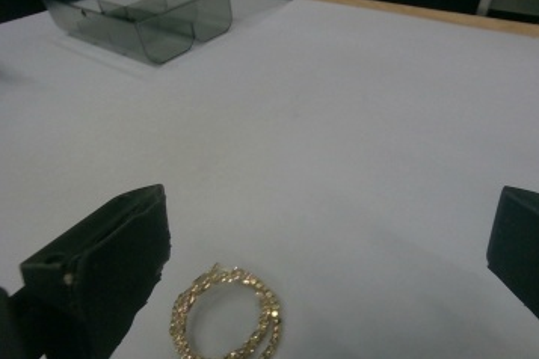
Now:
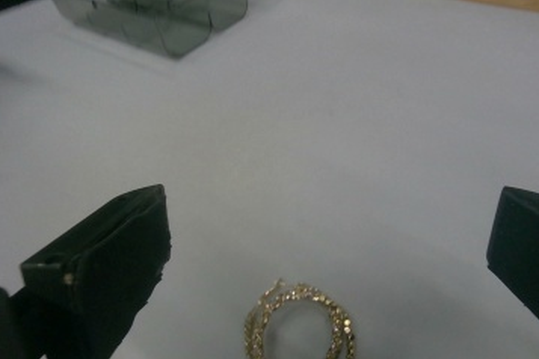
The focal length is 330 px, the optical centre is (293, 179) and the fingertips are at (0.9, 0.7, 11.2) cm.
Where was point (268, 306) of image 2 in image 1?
[196, 286]
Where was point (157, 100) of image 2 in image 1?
[133, 101]
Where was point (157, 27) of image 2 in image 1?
[140, 37]
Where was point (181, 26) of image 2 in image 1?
[166, 37]
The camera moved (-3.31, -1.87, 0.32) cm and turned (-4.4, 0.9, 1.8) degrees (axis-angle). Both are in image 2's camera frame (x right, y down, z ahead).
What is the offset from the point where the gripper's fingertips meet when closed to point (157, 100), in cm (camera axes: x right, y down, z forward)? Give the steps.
Same point in image 1: (133, 101)
Lens distortion: small
Without the rotation = (133, 101) rotated by (4.4, -0.9, -1.8) degrees = (120, 78)
Parallax in x = 120 - 157 = -37 px
Pixels from centre = 120 - 293 = -173 px
Depth = (focal length · move right - pixels from centre · move ahead) / parallax = (330 · (-3.31) - (-173) · 0.32) / (-37) = (-1092.3 - (-55.36)) / (-37) = -1036.94 / (-37) = 28.0 cm
Right of the camera ≈ -11.7 cm
Down from the camera ≈ -6.7 cm
Offset = (right, down, depth) - fingertips = (-11.7, -6.7, 28.0) - (0.9, 0.7, 11.2) = (-12.6, -7.4, 16.8) cm
Between the fingers? no
